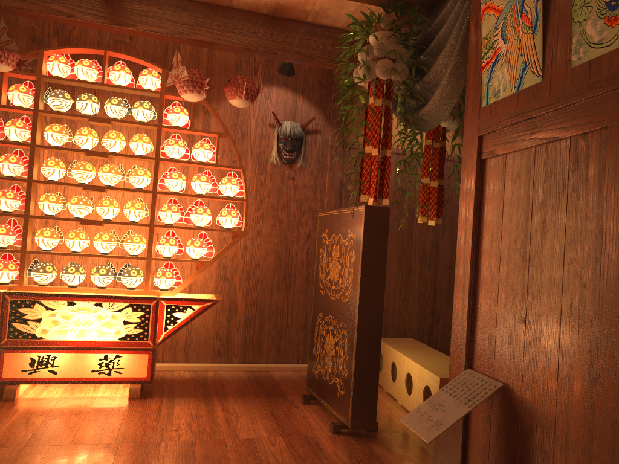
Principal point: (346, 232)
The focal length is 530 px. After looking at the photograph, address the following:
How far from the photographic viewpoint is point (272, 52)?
3.57m

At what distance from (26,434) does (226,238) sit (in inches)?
78.5

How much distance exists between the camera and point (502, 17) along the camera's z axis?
6.71ft

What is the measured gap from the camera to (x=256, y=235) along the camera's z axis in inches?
171

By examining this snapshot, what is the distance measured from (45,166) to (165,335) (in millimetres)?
1292

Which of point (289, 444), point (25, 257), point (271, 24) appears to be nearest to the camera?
point (289, 444)

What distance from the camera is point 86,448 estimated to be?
8.14 ft

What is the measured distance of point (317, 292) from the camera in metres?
3.50

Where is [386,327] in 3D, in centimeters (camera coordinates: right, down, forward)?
(35, 83, 466)

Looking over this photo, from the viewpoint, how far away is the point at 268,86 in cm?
438

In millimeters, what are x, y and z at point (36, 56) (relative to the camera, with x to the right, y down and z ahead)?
(-1964, -1112, 3382)

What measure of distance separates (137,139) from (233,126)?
0.96 meters

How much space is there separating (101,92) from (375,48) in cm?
228

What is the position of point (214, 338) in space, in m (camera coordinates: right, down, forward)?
(-1.05, 0.84, 4.23)

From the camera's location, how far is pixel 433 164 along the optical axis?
3842 millimetres

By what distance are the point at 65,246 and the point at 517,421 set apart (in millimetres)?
3416

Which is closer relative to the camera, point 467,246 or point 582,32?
point 582,32

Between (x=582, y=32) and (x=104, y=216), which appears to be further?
(x=104, y=216)

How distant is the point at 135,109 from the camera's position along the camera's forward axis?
11.5ft

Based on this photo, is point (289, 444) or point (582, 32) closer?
point (582, 32)

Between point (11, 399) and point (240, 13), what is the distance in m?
2.74

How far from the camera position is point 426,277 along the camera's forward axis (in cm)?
478

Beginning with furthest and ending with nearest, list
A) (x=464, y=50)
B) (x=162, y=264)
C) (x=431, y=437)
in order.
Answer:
(x=162, y=264)
(x=464, y=50)
(x=431, y=437)
